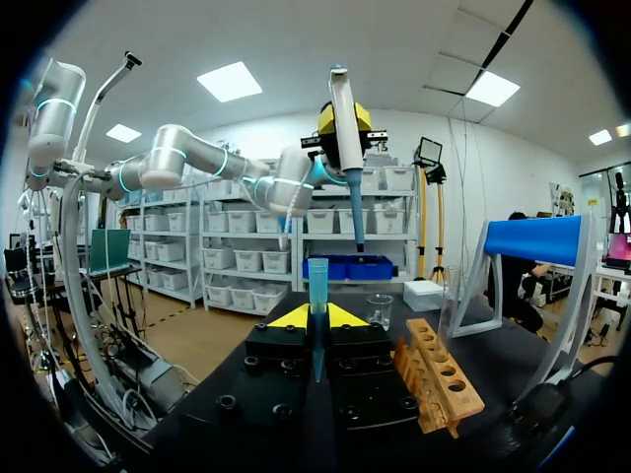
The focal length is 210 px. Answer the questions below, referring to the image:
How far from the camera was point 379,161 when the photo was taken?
2.370m

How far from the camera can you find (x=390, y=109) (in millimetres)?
2359

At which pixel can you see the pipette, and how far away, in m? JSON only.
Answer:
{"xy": [345, 129], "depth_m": 0.200}

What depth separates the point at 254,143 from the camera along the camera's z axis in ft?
8.576

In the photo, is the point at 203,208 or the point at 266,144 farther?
the point at 266,144

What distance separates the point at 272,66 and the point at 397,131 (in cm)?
171.9

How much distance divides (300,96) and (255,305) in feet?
8.202

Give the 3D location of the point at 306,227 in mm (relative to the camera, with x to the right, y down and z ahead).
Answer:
(-135, -39, 2071)

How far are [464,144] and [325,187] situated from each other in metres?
2.143

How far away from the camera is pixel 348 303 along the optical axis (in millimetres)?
673

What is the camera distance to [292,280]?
200.1cm

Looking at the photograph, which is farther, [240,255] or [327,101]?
[327,101]

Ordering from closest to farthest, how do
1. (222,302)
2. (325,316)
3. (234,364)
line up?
1. (325,316)
2. (234,364)
3. (222,302)

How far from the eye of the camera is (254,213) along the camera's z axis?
2.163m

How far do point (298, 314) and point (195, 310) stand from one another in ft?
8.638

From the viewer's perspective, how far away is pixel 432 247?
225.6 centimetres

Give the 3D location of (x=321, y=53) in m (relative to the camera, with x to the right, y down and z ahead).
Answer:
(0.021, -1.669, 1.429)

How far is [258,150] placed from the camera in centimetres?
260.3
